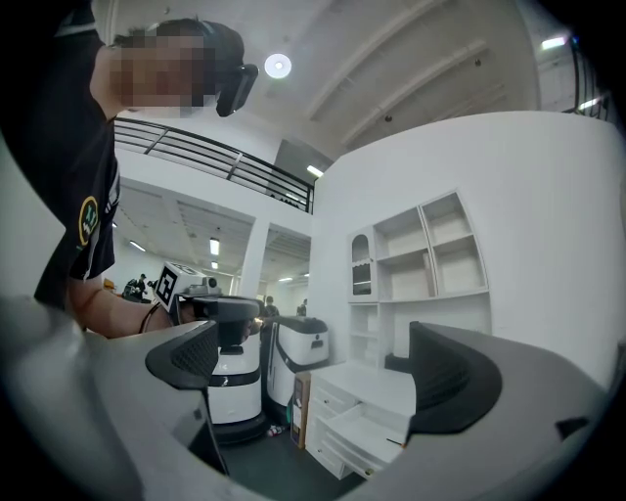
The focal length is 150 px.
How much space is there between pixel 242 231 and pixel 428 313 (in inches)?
116.33

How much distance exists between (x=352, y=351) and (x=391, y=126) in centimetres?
478.5

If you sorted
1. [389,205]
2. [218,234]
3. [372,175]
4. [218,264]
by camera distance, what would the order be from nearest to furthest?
1. [389,205]
2. [372,175]
3. [218,234]
4. [218,264]

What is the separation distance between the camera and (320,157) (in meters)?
3.447

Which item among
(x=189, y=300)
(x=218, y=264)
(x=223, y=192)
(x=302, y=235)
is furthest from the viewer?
(x=218, y=264)

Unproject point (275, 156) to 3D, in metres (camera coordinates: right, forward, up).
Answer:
(-0.721, 2.615, 1.864)

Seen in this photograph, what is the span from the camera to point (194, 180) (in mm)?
1578

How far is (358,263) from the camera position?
118.3 centimetres

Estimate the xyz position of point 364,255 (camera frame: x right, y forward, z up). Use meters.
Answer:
(0.429, 1.159, -0.052)

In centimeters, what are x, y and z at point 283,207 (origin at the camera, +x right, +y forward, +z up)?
(-43.7, 220.6, 64.2)

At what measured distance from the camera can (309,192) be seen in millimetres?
2761

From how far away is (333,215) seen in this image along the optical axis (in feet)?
6.726

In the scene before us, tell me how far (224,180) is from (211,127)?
149.7cm

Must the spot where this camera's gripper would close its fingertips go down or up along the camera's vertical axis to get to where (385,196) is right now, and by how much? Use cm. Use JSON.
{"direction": "up", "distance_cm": 59.9}

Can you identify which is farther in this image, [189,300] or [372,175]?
[372,175]

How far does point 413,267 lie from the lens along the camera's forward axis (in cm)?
101.3

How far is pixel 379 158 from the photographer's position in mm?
1544

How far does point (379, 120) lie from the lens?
9.955 ft

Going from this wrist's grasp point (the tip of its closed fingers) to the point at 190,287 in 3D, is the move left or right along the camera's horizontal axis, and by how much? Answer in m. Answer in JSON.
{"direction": "left", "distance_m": 0.209}

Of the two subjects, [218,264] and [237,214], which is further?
[218,264]

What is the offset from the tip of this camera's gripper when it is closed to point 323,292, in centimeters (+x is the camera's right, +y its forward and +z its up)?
(15.7, 173.4, -49.1)

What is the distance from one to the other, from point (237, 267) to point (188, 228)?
2554 millimetres

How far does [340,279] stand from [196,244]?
148.82 inches

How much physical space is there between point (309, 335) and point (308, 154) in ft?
12.660

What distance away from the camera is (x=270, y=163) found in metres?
2.363

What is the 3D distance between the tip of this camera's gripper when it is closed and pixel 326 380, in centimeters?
96.6
